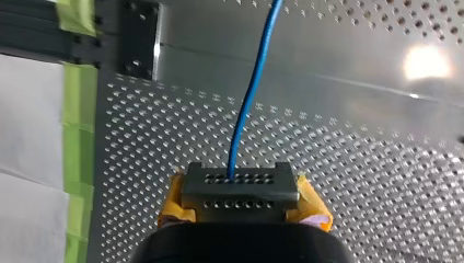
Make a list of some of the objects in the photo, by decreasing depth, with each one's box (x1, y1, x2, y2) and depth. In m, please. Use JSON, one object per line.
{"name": "green tape", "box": [62, 64, 97, 263], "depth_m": 0.472}
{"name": "black metal bracket", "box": [117, 1, 160, 79], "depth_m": 0.429}

